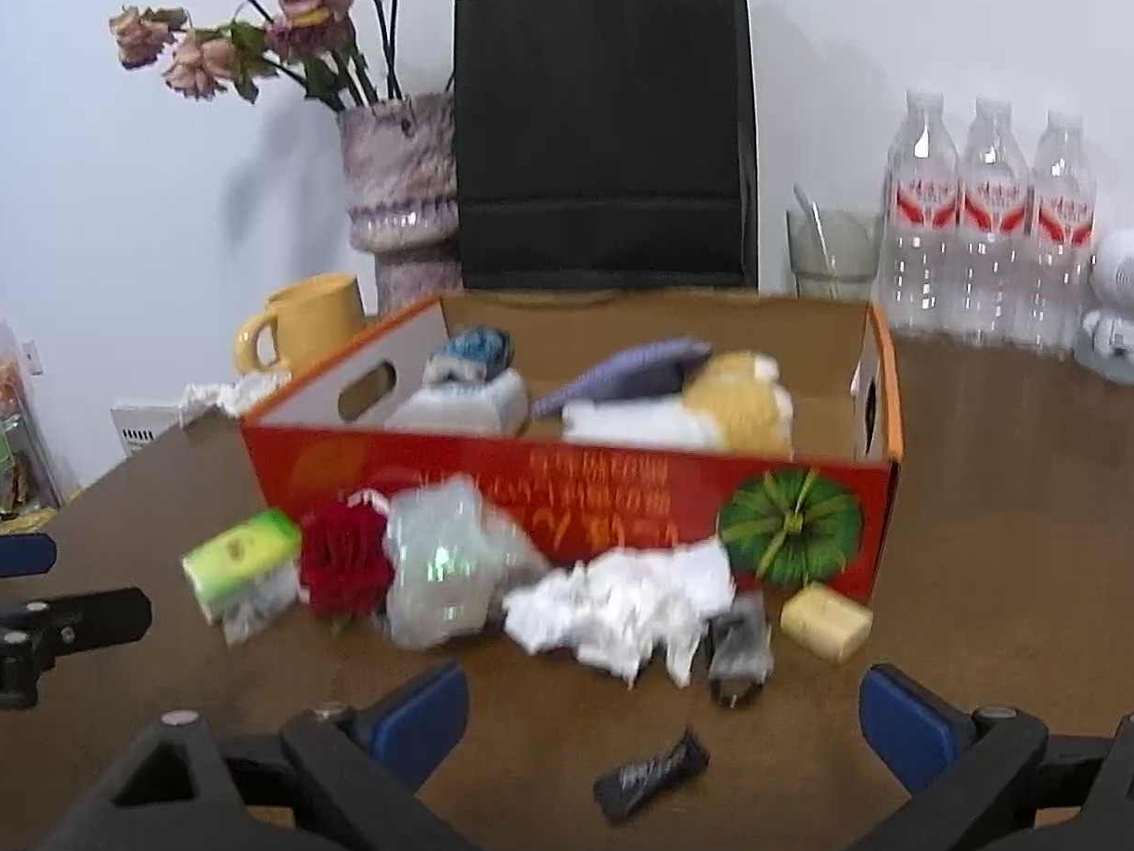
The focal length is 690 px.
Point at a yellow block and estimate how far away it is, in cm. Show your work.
Pixel: (825, 622)
Edges: (785, 603), (864, 642)
Apparent size = √((864 - 785)² + (642 - 603)²) = 88 px
Actual size ≈ 3.7 cm
Distance from the camera = focal length · actual size / apparent size = 690 · 3.7 / 88 = 29.0 cm
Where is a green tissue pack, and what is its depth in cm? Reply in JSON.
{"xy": [243, 560], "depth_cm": 30.6}
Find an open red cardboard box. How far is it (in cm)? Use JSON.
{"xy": [573, 481], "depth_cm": 29.0}
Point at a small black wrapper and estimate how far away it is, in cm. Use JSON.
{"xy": [651, 778], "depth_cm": 21.6}
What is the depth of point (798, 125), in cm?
56.5
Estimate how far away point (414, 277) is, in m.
0.629
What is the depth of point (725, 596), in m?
0.282
